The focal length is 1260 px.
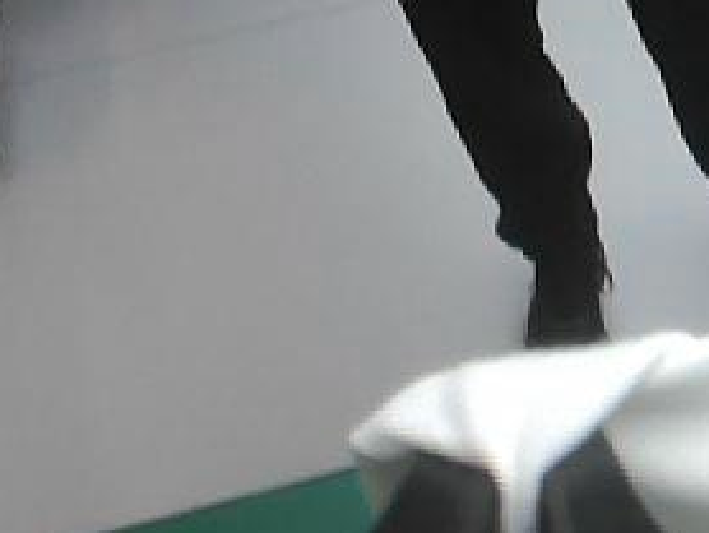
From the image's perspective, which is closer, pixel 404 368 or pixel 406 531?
pixel 406 531

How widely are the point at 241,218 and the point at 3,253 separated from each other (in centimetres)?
40.2

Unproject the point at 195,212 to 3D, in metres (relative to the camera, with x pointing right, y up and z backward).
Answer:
(-0.267, 0.093, -2.188)

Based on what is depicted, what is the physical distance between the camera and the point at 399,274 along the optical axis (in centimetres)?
197.6

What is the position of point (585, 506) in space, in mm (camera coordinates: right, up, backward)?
(17, -18, -95)

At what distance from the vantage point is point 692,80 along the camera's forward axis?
137.7 cm

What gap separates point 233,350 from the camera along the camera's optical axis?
6.380 feet

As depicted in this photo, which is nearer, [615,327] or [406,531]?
[406,531]

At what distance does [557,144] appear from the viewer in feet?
5.100

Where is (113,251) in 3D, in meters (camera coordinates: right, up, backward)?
(-0.394, 0.029, -2.164)

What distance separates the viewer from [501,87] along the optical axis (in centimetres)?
145.8

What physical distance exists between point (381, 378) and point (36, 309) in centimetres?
60.7

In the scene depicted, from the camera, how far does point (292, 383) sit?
1.869 m

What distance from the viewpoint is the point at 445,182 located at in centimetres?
210.0

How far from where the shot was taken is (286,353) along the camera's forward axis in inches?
75.43

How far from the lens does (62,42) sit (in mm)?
2647

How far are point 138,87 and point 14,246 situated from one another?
428 millimetres

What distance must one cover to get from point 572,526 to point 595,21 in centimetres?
227.6

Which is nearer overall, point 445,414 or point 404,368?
point 445,414

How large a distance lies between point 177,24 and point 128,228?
1.979 feet

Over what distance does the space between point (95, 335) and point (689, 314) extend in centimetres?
91.0
